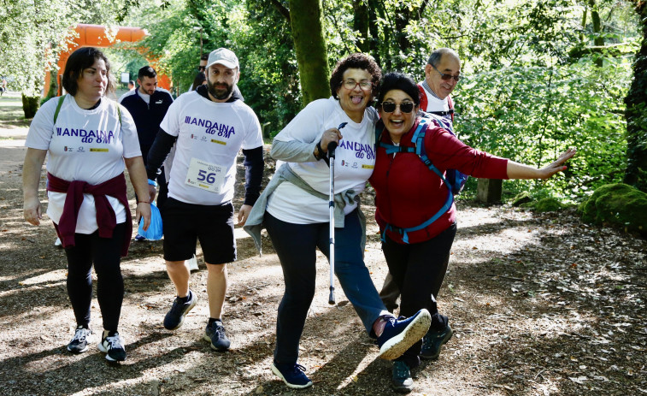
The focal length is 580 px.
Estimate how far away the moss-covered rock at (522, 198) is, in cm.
1045.3
